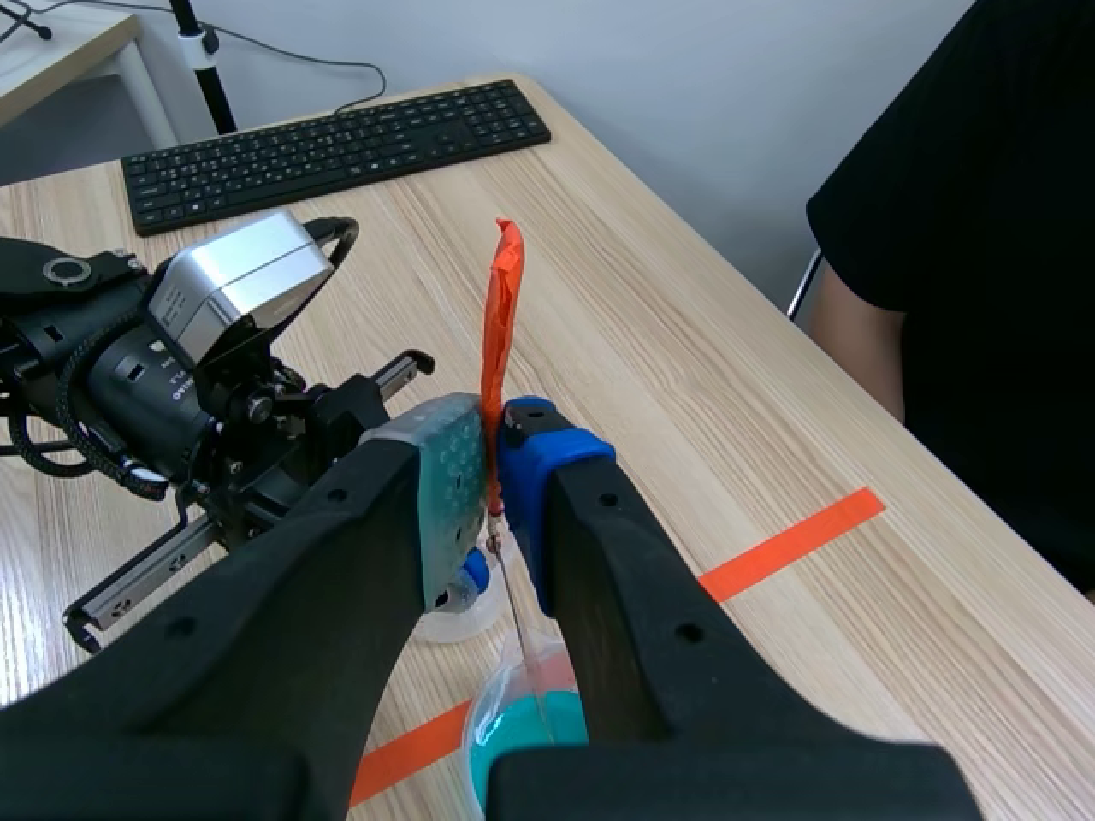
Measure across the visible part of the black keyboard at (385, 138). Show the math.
Actual span ≈ 41.7 cm
Edges: (129, 198), (529, 106)
Span in pixels = sqrt((529 - 129)^2 + (198 - 106)^2) = 410 px
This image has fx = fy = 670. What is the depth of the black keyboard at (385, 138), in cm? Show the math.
Depth = focal length * actual span / span in pixels = 670 * 41.7 / 410 = 68.1 cm
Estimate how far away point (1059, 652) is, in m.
0.397
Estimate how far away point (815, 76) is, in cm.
74.2
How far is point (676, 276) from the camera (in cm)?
60.0
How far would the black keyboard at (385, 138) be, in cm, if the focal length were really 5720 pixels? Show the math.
Depth = focal length * actual span / span in pixels = 5720 * 41.7 / 410 = 581.8 cm
